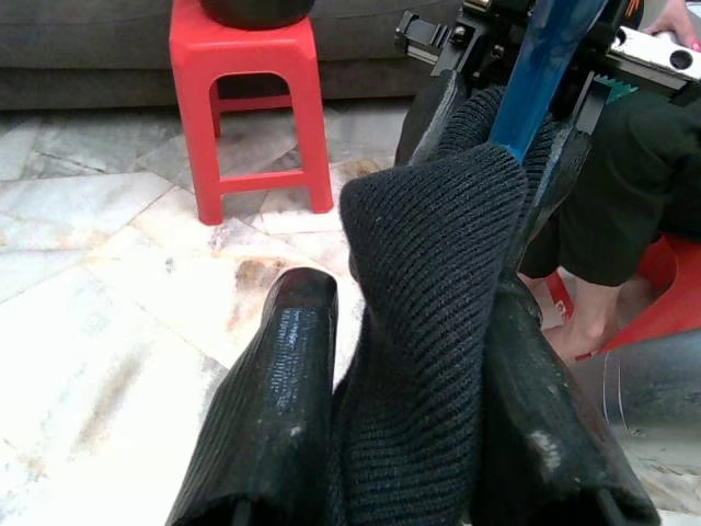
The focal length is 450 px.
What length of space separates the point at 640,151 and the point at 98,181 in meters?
1.178

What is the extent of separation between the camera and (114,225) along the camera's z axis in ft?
3.474

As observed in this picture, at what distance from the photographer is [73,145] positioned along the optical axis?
3.968 feet

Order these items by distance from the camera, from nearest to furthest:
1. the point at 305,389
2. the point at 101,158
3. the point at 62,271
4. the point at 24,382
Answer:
the point at 305,389, the point at 24,382, the point at 62,271, the point at 101,158

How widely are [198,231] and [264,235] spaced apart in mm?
157

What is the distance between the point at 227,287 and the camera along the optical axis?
0.980 metres

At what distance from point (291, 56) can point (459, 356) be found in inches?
37.03

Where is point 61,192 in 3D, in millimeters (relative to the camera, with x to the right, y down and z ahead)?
(-737, -183, 1110)

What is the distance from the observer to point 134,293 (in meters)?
0.956

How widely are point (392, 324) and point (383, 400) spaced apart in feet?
0.038

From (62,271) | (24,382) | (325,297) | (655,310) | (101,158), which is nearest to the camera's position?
(325,297)

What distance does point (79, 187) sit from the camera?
112.1cm

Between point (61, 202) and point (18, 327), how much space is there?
0.346m

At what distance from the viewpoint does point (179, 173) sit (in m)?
1.171

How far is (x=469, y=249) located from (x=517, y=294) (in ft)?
0.064

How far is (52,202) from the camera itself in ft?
3.573

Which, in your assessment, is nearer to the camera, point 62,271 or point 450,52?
point 450,52

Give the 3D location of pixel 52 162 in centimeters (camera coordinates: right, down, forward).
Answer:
(-80.1, -27.1, 116.6)

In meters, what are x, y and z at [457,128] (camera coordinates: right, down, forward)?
(0.025, -0.033, 0.108)

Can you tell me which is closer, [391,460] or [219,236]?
[391,460]

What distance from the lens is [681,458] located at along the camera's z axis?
0.299 m

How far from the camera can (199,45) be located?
2.709ft
